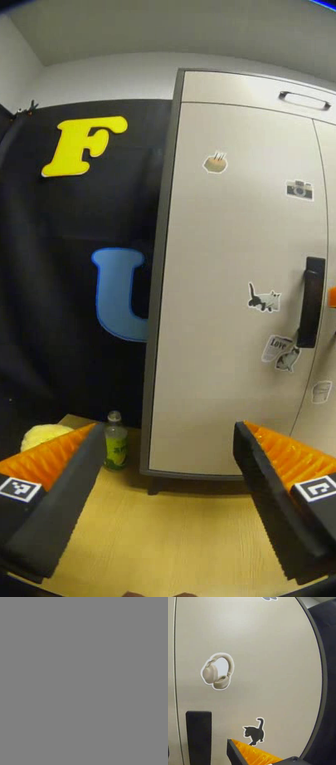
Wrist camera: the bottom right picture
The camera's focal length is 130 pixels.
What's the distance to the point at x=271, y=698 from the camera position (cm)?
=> It's roughly 17.5 cm from the lens.
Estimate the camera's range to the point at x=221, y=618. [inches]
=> It's about 5.9 in away.
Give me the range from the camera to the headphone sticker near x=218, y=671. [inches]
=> Looks like 5.9 in.
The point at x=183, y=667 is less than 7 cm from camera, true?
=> no
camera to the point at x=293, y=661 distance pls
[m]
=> Roughly 0.186 m from the viewpoint.
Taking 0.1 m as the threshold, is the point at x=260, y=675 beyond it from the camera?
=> yes
